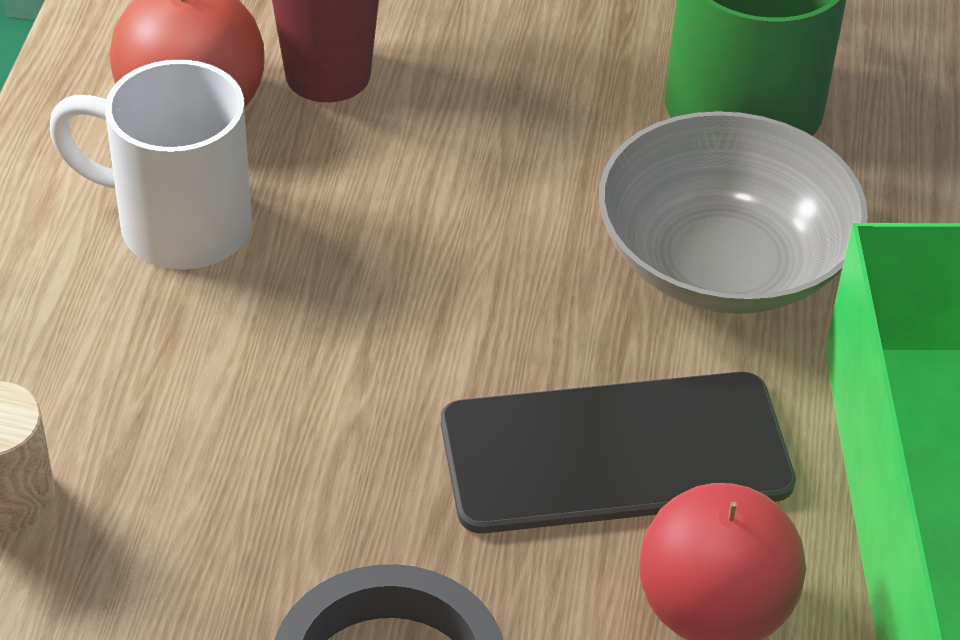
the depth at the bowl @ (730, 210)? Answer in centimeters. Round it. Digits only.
112
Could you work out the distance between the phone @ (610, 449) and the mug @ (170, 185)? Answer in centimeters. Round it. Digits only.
25
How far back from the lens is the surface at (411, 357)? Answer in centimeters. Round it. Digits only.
105
